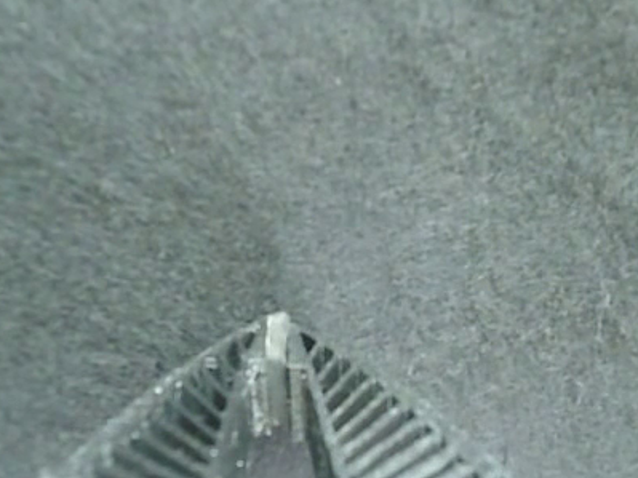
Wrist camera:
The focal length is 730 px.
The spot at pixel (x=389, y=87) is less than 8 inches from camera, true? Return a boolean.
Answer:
True
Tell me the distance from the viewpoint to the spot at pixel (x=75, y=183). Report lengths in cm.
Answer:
The depth of the spot at pixel (x=75, y=183) is 12.3 centimetres.
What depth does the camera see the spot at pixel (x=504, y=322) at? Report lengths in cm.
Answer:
In this image, the depth of the spot at pixel (x=504, y=322) is roughly 13.4 centimetres.
